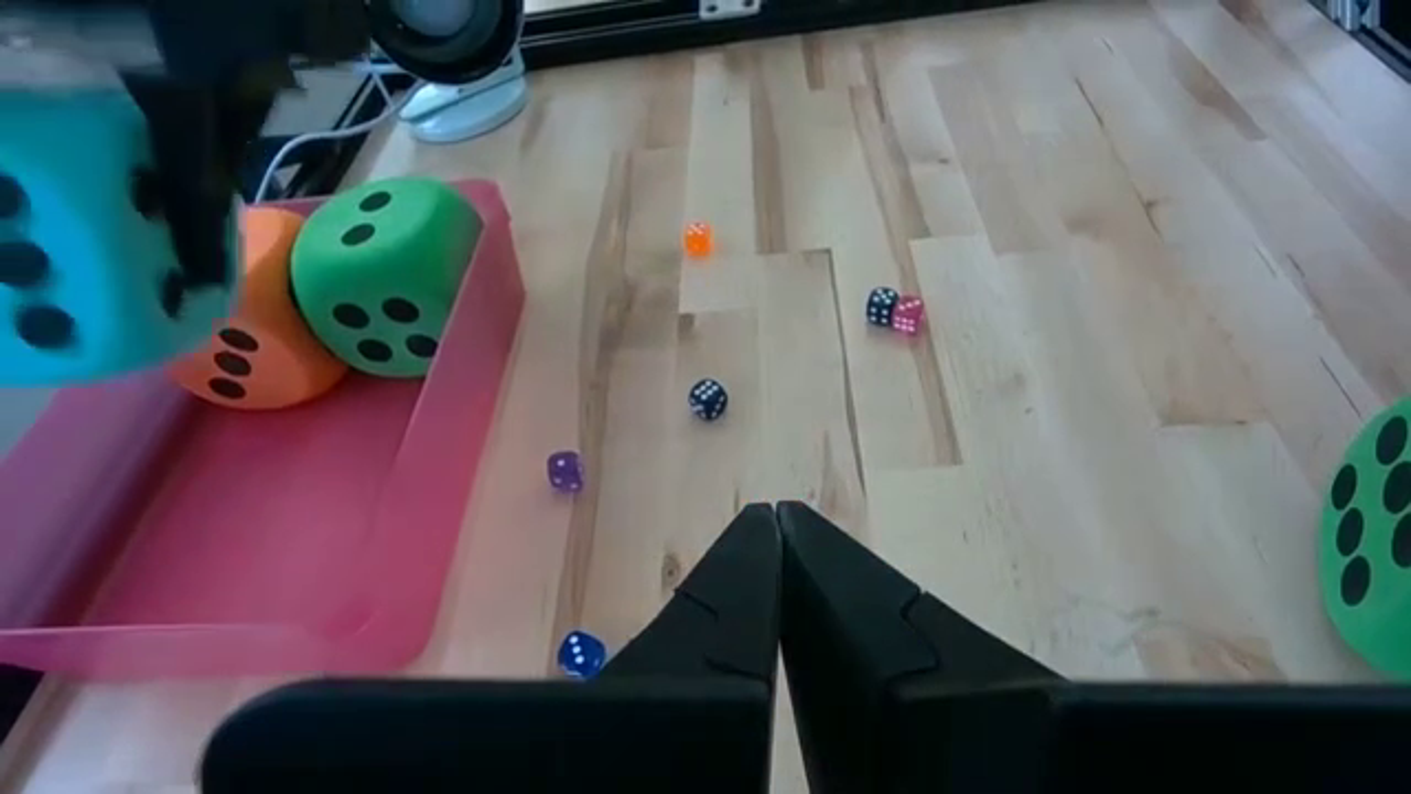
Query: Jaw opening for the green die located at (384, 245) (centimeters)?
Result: 8.3cm
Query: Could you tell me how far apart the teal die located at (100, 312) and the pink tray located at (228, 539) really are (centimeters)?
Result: 16.5cm
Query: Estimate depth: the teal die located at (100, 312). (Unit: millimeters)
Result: 211mm
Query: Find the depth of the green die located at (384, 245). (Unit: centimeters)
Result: 33.8cm
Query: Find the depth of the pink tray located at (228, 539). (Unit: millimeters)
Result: 339mm
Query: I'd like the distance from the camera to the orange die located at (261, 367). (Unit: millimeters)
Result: 360mm
